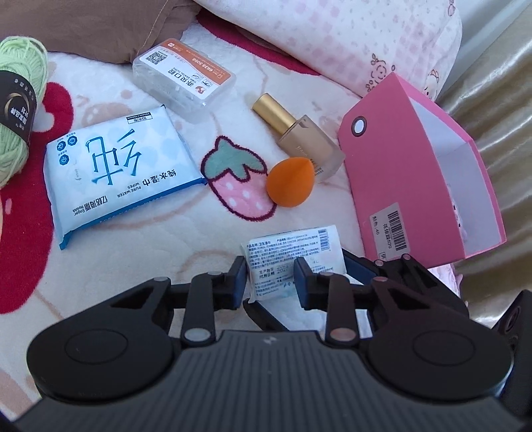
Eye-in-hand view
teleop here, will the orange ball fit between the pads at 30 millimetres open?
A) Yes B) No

B) No

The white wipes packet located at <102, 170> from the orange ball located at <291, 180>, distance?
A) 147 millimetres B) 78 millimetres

A) 147 millimetres

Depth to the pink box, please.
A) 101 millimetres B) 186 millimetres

B) 186 millimetres

